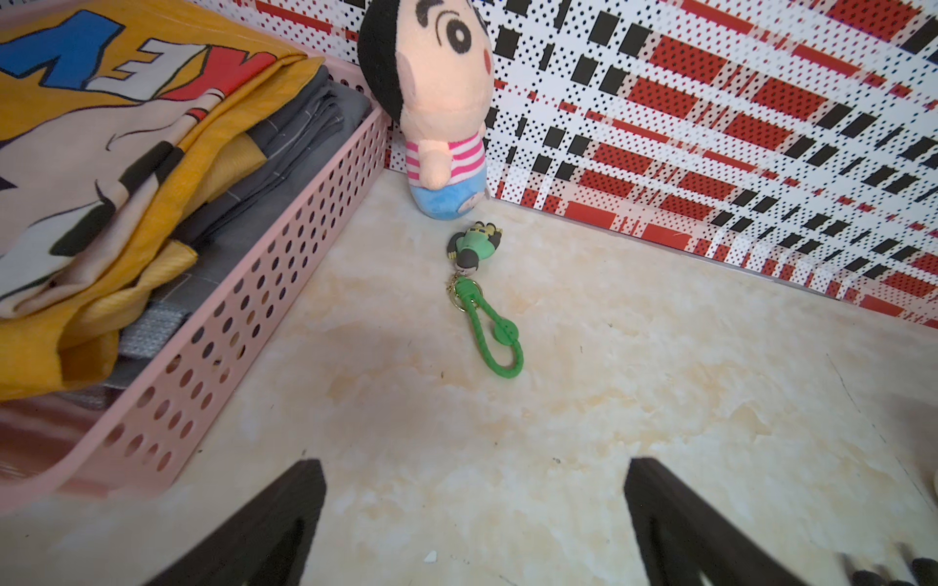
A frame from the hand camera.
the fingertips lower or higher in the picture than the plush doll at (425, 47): lower
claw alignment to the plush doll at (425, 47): left by 3 cm / up by 12 cm
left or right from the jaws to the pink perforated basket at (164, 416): left
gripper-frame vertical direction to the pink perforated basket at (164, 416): down
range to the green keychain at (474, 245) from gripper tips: 23 cm
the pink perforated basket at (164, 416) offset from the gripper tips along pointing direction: 5 cm
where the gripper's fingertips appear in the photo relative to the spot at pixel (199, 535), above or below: above
